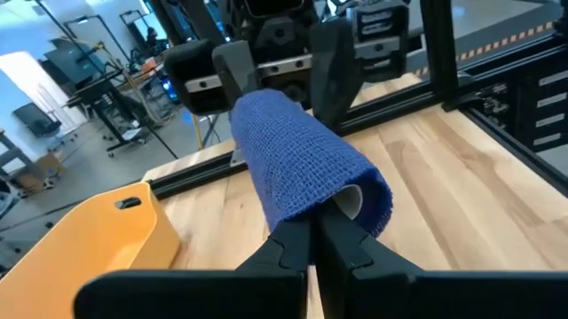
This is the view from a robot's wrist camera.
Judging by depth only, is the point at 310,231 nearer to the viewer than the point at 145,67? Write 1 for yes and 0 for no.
1
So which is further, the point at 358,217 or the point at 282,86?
The point at 282,86, it's more distant.
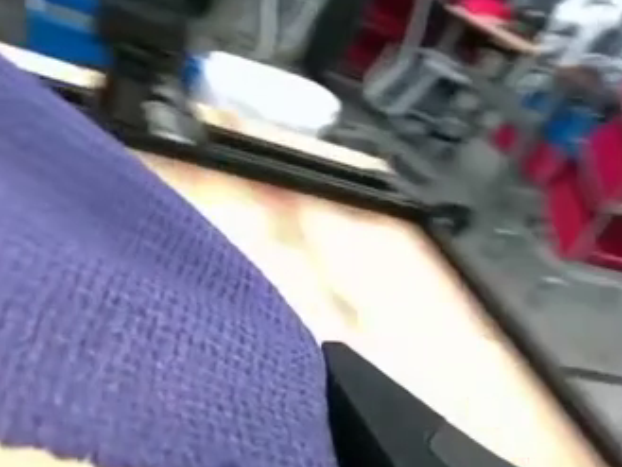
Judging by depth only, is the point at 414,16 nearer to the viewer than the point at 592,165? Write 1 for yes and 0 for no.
0
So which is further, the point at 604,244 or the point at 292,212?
The point at 604,244, it's more distant.
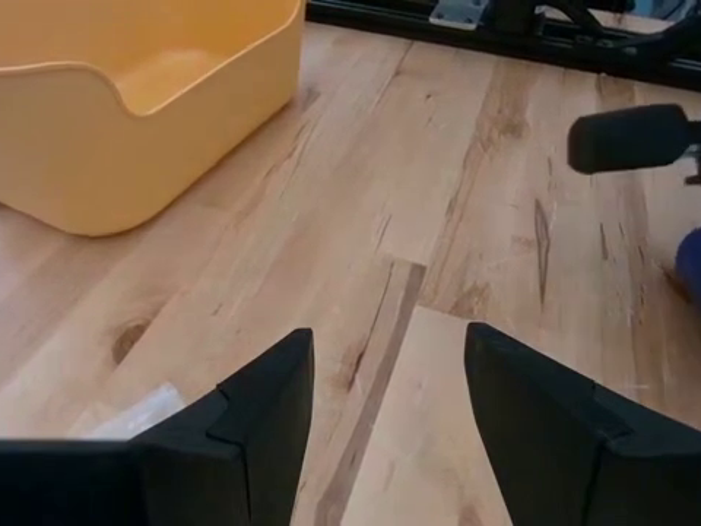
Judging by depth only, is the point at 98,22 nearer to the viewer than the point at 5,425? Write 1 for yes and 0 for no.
0
